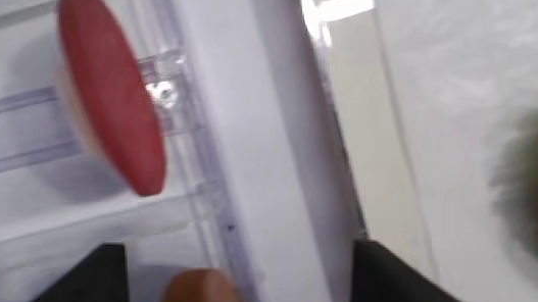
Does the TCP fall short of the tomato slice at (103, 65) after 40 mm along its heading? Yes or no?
Yes
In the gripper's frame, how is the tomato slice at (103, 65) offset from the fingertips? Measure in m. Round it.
left by 0.05, up by 0.04, forward by 0.07
